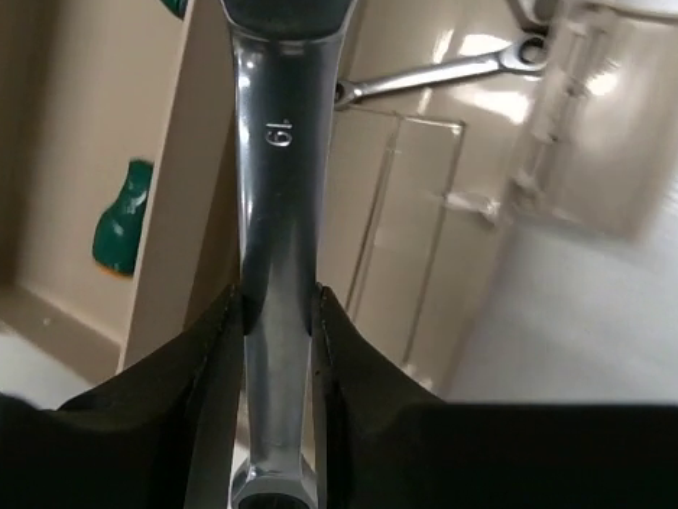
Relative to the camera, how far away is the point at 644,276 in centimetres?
31.6

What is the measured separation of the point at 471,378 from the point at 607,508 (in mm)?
345

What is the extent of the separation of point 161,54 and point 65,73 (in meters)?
0.072

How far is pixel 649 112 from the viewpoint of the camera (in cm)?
21.8

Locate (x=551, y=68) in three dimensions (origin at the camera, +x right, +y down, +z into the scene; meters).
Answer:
(0.083, -0.072, 0.222)

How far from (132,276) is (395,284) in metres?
0.168

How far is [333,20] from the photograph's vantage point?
9.7 centimetres

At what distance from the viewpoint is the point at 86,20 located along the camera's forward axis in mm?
300

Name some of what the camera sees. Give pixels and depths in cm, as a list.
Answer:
- shorter wrench (434, 74): 34.4 cm
- longer silver wrench (275, 139): 11.2 cm

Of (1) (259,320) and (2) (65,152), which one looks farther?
(2) (65,152)

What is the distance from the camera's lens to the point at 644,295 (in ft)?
1.041

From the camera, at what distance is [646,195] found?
0.222 metres

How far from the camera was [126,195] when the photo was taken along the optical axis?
0.890ft

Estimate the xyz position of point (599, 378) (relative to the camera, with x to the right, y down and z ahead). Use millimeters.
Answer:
(147, 70, 332)

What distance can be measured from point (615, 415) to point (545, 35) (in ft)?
1.055

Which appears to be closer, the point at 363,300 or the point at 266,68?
the point at 266,68

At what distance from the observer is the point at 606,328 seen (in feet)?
1.073

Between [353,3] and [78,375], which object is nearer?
[353,3]
